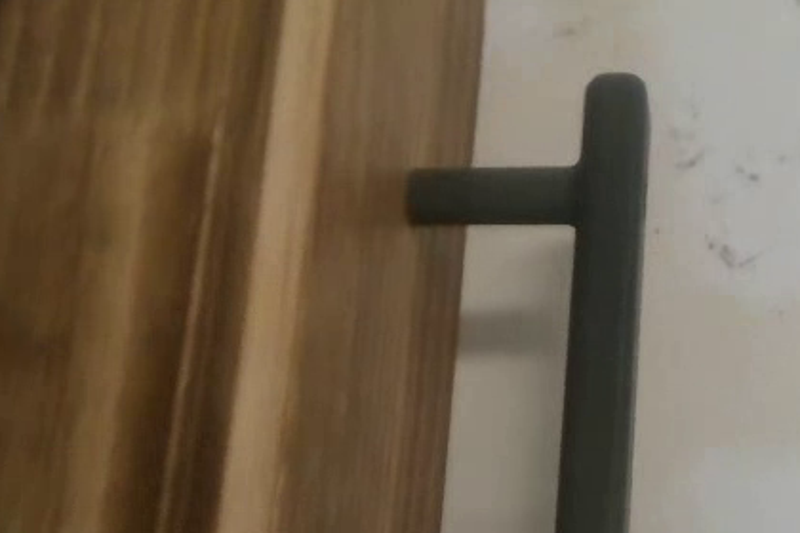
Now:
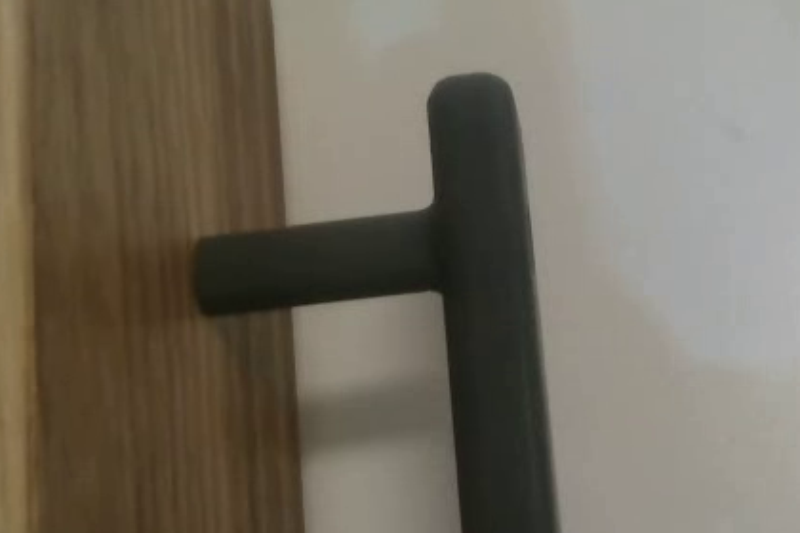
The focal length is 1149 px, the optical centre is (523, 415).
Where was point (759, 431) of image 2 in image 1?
out of view
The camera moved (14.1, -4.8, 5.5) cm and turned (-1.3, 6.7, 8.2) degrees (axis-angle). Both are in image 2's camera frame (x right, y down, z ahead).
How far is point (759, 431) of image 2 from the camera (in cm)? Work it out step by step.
Match in image 1: out of view, so can't triangulate
Estimated depth ≈ 24.0 cm
